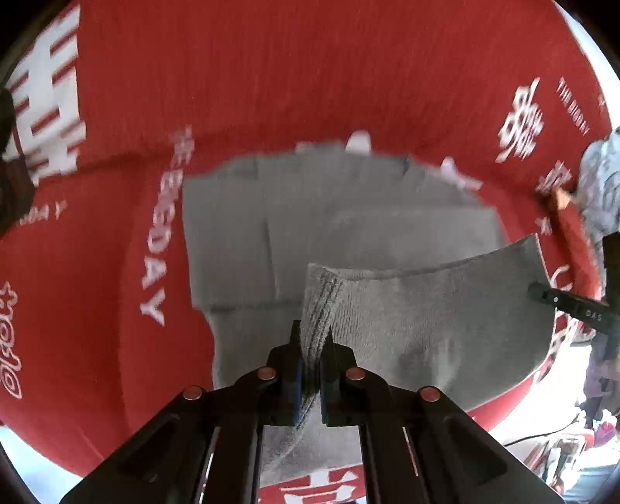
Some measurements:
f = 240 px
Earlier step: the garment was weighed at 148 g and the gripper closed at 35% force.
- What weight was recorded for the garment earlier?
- 148 g
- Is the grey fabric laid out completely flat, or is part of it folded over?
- Part of it is folded over and gathered at the gripper.
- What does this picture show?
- A black gripper holds part of a grey knit garment over a red cloth printed with white characters and lettering, with another black gripper at the right edge.
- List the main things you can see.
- Grey knit garment, red printed cloth, black grippers
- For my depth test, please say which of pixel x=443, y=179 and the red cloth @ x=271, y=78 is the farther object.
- Pixel x=443, y=179.
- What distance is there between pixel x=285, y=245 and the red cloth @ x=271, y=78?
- About 19.4 cm.
